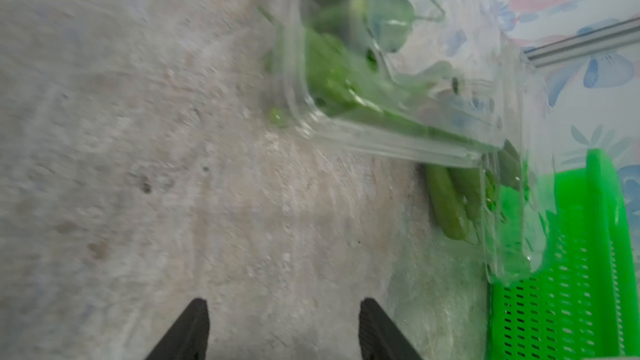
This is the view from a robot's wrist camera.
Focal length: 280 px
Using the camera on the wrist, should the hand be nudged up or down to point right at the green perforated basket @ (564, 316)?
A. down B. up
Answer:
A
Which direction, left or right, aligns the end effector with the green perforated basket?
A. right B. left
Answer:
A
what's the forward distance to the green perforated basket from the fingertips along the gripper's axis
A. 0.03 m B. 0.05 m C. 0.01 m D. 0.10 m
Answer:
D
